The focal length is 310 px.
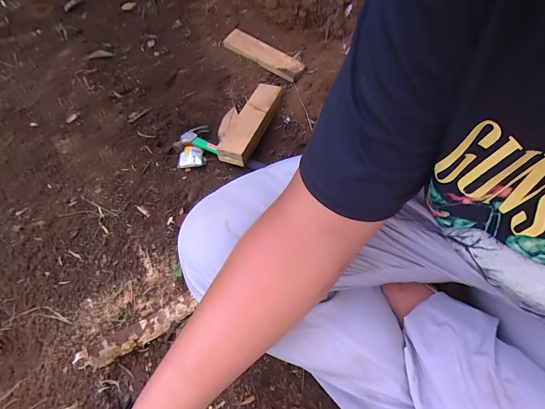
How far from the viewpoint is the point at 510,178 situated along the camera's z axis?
222mm

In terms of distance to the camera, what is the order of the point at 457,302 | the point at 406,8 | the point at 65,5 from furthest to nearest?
the point at 65,5, the point at 457,302, the point at 406,8

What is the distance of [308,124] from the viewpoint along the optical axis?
75.1 cm

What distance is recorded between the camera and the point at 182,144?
730mm

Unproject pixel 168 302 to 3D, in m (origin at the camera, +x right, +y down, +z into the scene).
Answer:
(-0.179, 0.168, 0.531)

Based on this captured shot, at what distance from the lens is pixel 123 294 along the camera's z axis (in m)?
0.535

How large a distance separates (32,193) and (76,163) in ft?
0.337

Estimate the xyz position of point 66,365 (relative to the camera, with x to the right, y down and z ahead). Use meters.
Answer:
(-0.319, 0.250, 0.476)

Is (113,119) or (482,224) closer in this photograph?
(482,224)

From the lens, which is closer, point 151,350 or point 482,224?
point 482,224

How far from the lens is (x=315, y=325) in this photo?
344 millimetres

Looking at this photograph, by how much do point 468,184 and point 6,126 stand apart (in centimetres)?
99.3

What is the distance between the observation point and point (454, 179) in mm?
244

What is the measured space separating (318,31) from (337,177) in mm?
722

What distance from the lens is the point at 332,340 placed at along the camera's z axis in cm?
34.8

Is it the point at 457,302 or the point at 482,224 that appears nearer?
the point at 482,224

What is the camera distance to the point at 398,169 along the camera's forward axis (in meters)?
0.243

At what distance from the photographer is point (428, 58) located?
0.190 m

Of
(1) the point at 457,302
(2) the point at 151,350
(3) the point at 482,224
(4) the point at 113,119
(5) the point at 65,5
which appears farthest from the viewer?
(5) the point at 65,5

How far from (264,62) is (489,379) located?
801 mm

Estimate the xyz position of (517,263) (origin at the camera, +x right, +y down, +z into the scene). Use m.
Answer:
(0.197, 0.048, 0.248)

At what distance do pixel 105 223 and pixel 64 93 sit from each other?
466 mm

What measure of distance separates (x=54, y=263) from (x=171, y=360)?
41.9cm
